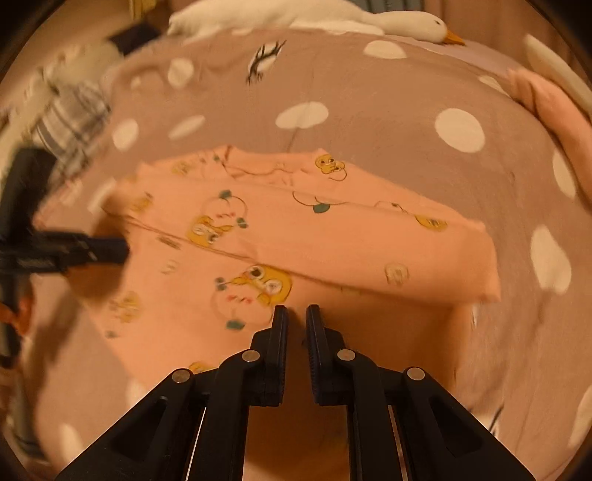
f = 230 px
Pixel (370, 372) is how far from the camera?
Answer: 0.069 metres
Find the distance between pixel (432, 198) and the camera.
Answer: 0.147 metres
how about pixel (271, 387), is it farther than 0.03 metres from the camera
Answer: yes
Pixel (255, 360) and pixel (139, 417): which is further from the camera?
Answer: pixel (255, 360)
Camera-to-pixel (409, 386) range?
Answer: 0.062 metres
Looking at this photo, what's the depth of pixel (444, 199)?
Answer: 0.144 metres
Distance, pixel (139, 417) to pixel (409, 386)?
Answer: 0.088 metres
